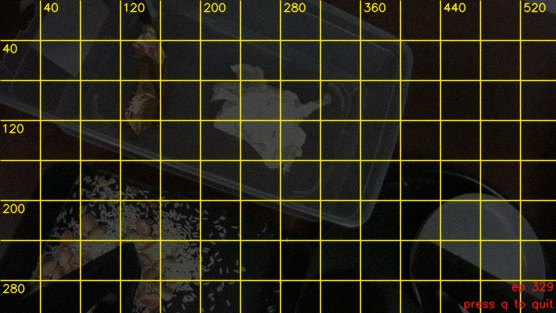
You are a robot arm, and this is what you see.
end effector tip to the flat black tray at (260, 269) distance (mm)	247
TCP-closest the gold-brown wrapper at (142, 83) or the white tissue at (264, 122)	white tissue
